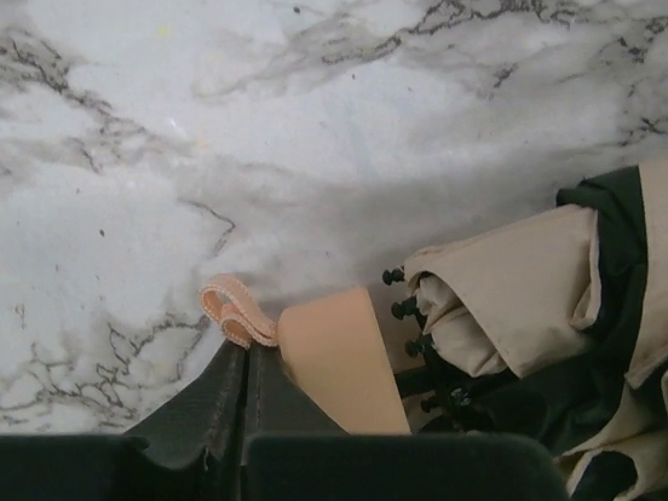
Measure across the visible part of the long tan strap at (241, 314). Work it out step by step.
Real span ≈ 1.2 cm
Edges: (222, 331), (256, 302)
Apparent span = sqrt((256 - 222)^2 + (331 - 302)^2) = 45 px
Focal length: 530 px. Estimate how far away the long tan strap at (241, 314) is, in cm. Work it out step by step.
Distance = focal length * real span / apparent span = 530 * 1.2 / 45 = 14.1 cm
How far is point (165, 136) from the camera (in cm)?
14.6
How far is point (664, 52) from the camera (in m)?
0.137
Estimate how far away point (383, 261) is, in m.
0.148
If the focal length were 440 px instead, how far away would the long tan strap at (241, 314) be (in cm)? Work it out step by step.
Distance = focal length * real span / apparent span = 440 * 1.2 / 45 = 11.7 cm
